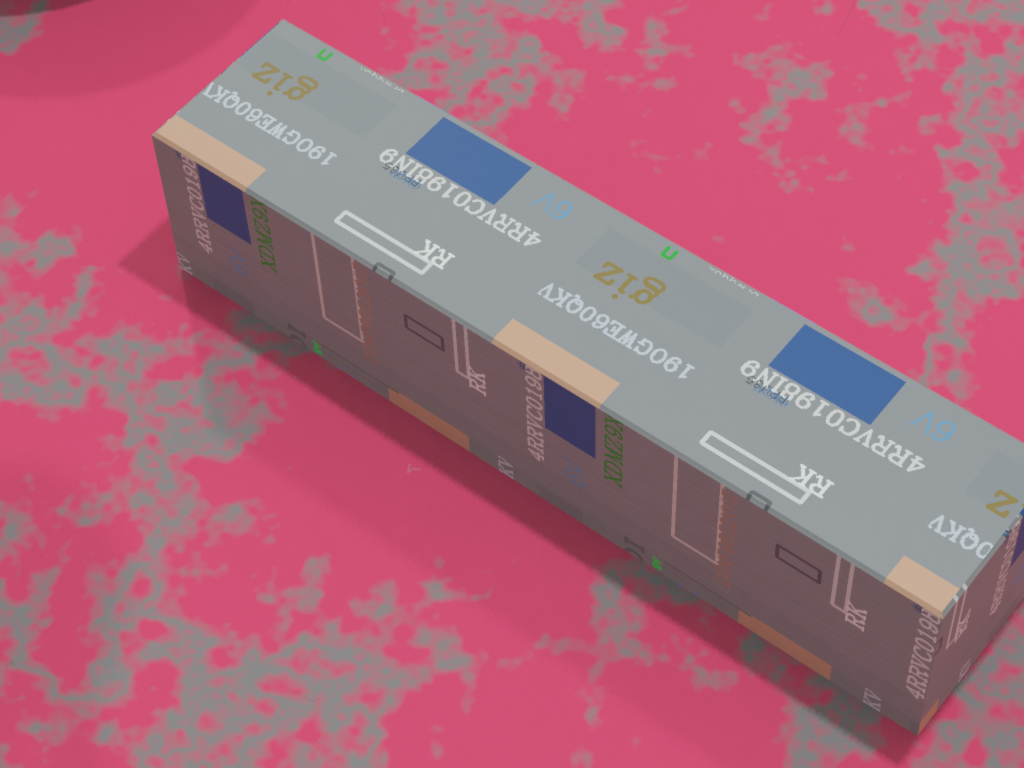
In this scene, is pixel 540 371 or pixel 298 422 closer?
pixel 540 371

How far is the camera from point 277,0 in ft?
2.049

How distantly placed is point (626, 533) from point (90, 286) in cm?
14.1

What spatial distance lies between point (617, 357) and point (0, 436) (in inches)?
5.64

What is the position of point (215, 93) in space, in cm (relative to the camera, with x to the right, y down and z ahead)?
(-6.4, -6.3, 54.3)

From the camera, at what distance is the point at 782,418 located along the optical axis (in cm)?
48.8

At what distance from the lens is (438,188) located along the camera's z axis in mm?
525

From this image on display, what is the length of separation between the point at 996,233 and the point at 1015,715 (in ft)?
0.410

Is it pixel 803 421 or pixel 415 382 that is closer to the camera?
pixel 803 421

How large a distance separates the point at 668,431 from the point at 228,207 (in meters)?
0.114

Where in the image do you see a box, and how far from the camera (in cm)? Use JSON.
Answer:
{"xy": [605, 369], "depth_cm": 49.6}

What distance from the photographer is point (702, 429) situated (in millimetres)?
487

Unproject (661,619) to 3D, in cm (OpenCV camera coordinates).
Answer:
(3.1, 4.9, 51.7)

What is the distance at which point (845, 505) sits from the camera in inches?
18.74

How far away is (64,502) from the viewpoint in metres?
0.538

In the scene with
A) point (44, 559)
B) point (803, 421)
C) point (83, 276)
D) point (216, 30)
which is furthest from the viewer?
point (216, 30)

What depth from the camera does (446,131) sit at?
53.4cm

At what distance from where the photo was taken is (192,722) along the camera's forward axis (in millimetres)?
506
